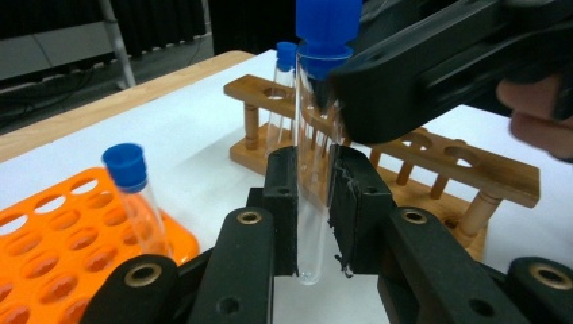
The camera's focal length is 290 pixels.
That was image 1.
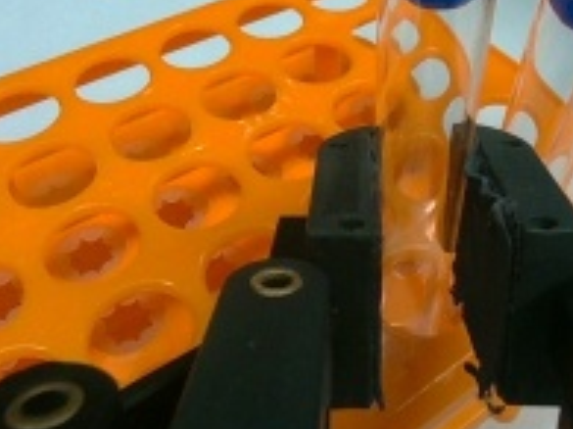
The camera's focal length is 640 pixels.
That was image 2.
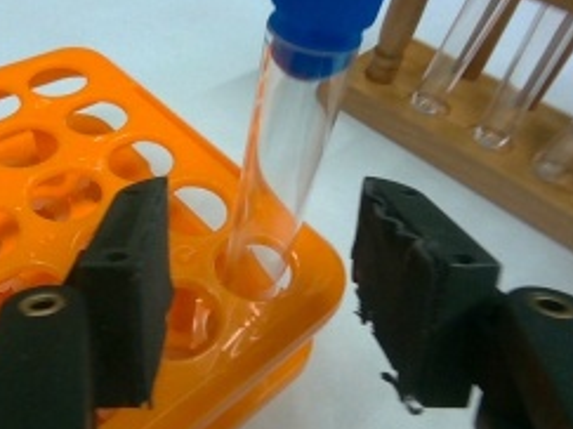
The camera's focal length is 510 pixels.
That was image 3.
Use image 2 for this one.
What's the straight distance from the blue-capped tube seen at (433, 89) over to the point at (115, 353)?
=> approximately 3.0 in
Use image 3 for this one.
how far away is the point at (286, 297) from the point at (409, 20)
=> approximately 6.1 in
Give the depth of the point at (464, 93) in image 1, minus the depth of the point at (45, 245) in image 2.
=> -2.3 in
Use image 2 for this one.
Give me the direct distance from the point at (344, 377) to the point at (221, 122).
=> approximately 3.1 in
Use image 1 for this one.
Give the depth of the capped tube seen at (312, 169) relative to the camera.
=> approximately 3.1 in
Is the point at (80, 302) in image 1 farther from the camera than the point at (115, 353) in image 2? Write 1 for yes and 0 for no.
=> 1
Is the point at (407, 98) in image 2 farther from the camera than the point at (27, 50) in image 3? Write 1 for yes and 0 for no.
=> 0
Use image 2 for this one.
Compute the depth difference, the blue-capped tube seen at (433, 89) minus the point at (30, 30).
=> approximately -7.3 in
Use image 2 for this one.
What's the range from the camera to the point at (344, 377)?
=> approximately 3.3 in
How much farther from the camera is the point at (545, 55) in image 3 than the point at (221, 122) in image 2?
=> 2.2 in
